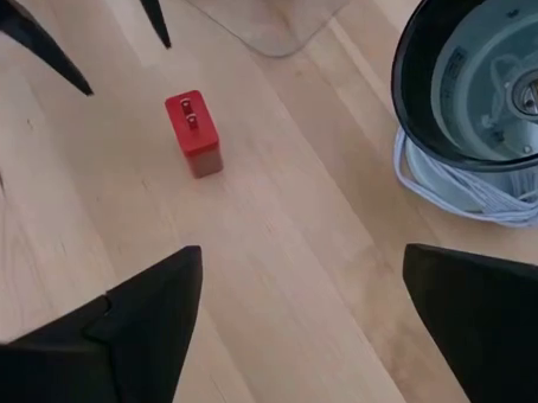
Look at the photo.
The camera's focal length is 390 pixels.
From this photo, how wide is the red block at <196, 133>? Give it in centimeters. About 2.8 cm.
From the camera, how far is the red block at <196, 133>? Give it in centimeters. About 27.4 cm.
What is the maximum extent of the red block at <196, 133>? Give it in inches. I make the red block at <196, 133> about 2.5 in.
